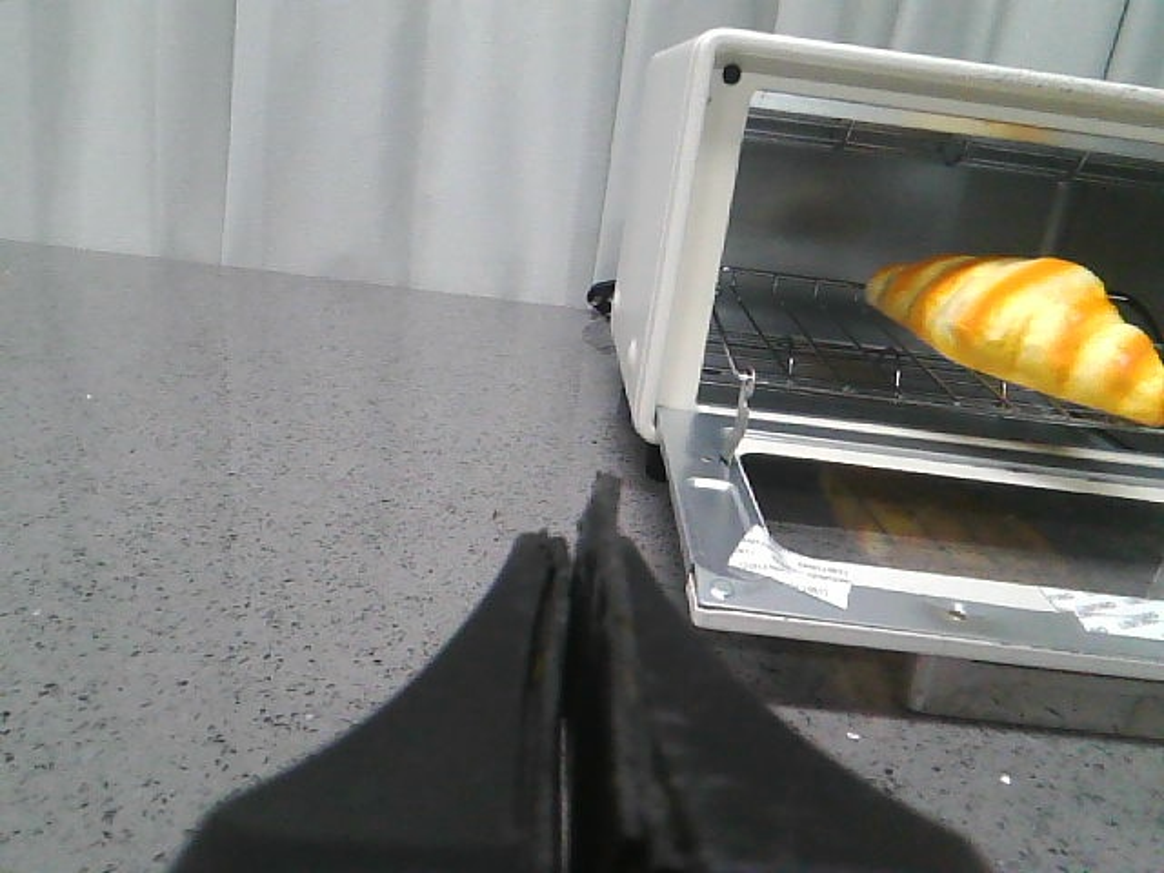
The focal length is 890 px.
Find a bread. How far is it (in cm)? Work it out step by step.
Position in the image: (1032, 322)
Edges: (1007, 378), (1046, 259)
Span in the image = √((1046 − 1007)² + (378 − 259)²) = 125 px
Actual span ≈ 5.8 cm
Depth = focal length × actual span / span in the image = 890 × 5.8 / 125 = 41.3 cm
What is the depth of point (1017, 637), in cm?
27.4
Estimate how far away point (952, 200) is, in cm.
60.7
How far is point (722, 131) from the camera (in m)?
0.37
